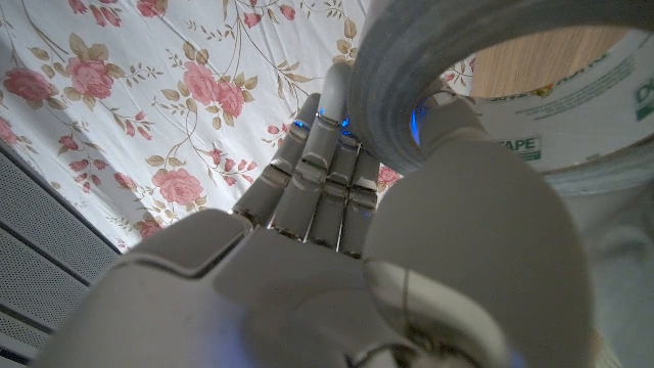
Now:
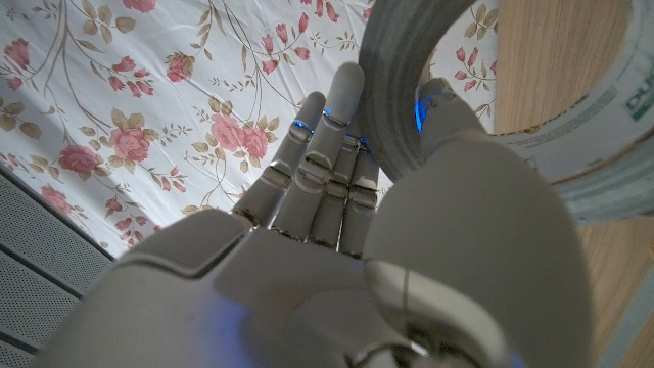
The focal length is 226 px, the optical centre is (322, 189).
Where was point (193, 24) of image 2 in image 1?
out of view
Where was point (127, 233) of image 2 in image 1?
[82, 175]
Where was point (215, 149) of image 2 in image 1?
[186, 100]
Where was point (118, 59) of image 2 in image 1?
out of view
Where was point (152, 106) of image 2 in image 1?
[119, 40]
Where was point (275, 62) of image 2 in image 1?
[258, 17]
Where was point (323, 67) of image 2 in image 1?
[307, 32]
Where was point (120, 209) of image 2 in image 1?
[75, 148]
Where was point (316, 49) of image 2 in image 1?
[302, 11]
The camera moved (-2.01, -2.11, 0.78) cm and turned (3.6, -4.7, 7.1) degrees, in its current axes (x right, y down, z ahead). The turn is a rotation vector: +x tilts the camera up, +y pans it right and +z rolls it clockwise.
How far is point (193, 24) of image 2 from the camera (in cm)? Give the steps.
Same point in image 1: out of view, so can't triangulate
Estimated depth ≈ 29.7 cm
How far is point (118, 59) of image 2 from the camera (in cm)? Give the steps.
Same point in image 1: out of view, so can't triangulate
Estimated depth ≈ 30.1 cm
